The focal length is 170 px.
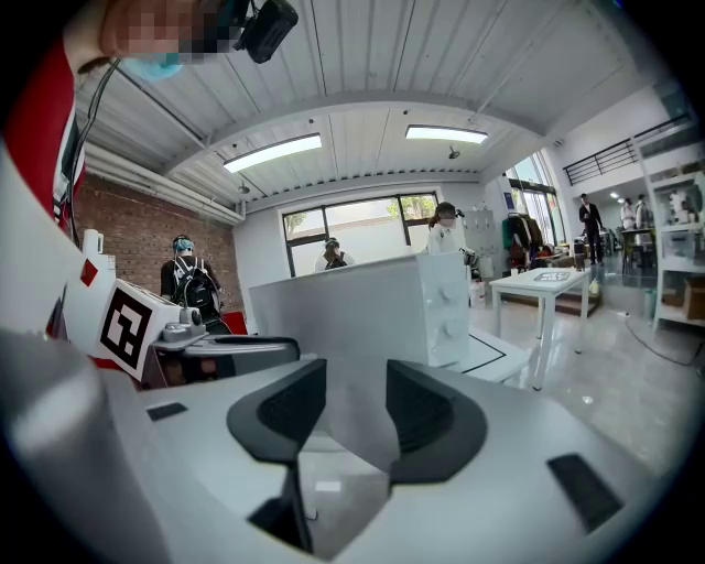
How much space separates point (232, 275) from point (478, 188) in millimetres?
5965

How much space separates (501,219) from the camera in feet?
10.352

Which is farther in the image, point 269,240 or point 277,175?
point 269,240

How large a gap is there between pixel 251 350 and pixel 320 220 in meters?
3.660

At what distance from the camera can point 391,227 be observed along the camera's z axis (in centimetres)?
346.5

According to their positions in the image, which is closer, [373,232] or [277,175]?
[277,175]

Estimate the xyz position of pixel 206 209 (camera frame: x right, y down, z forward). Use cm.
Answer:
(-245.6, -119.5, 214.6)

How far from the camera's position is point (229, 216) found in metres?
2.671

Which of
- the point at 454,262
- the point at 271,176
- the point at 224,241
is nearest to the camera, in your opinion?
the point at 454,262

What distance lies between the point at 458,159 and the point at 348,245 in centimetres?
293.5

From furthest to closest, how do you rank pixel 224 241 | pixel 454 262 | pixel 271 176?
1. pixel 224 241
2. pixel 271 176
3. pixel 454 262

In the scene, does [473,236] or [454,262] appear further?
[473,236]

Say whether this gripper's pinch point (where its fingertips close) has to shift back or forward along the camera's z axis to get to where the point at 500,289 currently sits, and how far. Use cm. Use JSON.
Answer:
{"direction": "forward", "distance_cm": 93.8}

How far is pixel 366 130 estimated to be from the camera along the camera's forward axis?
1.789 meters

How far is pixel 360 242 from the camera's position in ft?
11.446

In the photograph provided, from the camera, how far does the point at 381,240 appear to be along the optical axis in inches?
137.16

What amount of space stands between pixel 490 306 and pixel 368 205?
3.131 metres

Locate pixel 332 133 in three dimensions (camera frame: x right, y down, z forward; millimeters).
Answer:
(-270, -1946, 1776)

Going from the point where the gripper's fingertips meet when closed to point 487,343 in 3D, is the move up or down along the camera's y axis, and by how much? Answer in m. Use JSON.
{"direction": "down", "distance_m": 0.117}

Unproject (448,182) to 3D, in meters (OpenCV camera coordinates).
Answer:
(2.182, -2.233, 3.147)

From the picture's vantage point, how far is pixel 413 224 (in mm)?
3448

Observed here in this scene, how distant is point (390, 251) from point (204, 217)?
3742 millimetres

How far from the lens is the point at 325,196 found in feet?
10.519

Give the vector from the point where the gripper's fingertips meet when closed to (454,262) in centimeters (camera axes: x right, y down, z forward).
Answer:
(21.0, -8.9, 19.5)

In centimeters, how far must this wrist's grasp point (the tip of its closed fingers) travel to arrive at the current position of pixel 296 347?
6.5

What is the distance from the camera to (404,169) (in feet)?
9.546

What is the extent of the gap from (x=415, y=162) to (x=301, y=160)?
210.1 cm
